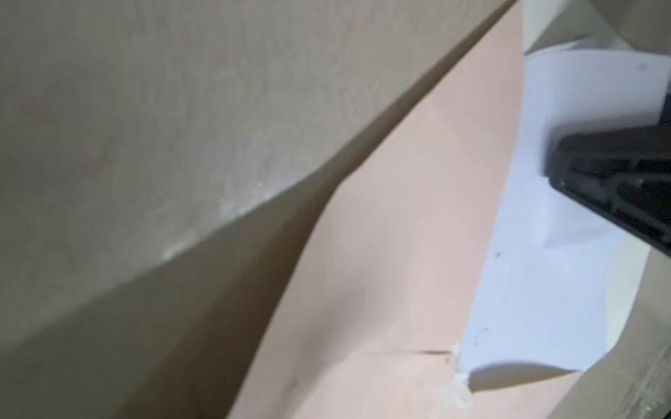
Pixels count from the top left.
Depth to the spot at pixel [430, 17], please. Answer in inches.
approx. 3.3 in
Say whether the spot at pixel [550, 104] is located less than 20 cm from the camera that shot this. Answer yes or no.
yes
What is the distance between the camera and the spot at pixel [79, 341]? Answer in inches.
approx. 2.8 in
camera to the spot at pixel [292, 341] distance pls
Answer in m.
approx. 0.097 m
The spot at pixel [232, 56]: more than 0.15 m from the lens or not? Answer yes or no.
no
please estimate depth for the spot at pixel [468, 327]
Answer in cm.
approx. 13.5 cm
